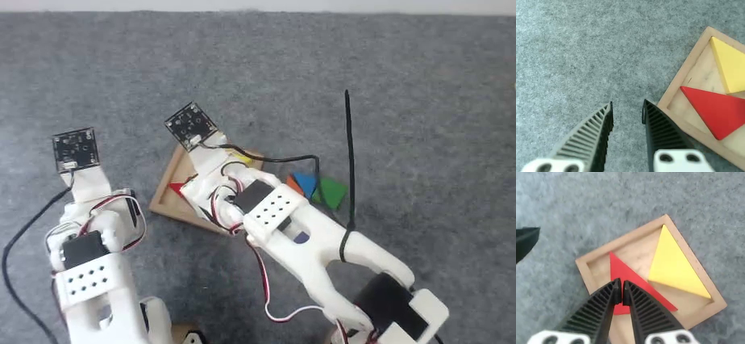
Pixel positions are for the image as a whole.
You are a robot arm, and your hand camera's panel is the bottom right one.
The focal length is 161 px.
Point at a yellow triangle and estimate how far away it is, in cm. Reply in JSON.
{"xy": [673, 266], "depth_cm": 18.0}
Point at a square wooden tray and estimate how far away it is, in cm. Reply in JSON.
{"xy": [584, 266], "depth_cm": 18.4}
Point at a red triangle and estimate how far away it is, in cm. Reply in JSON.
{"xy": [620, 268], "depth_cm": 18.3}
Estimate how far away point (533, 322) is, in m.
0.175
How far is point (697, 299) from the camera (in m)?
0.176
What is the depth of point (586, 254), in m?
0.194
